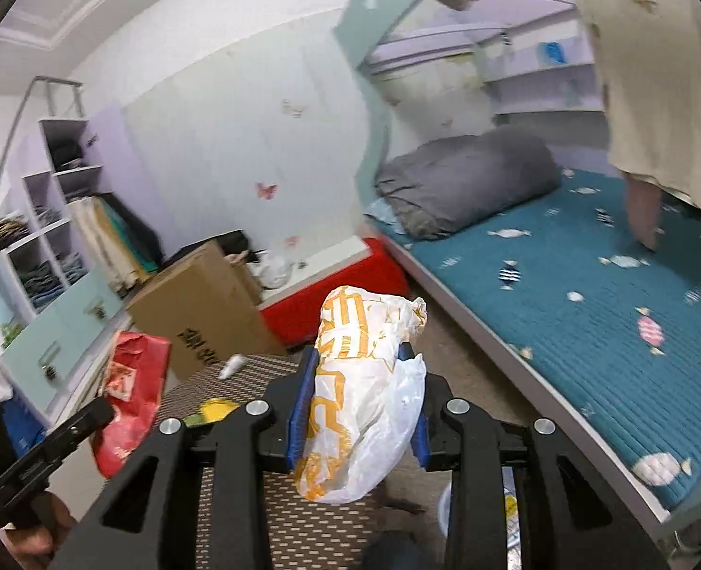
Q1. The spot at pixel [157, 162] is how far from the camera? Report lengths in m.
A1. Roughly 1.40 metres.

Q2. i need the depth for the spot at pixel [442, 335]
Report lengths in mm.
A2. Roughly 1378 millimetres.

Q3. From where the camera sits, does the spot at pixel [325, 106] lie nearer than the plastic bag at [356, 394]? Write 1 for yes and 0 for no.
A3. 0

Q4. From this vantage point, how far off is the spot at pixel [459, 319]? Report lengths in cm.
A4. Roughly 97 centimetres.

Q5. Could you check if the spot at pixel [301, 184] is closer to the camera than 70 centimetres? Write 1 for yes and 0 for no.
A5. 0

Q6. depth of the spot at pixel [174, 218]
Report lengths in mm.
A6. Roughly 1569 millimetres.

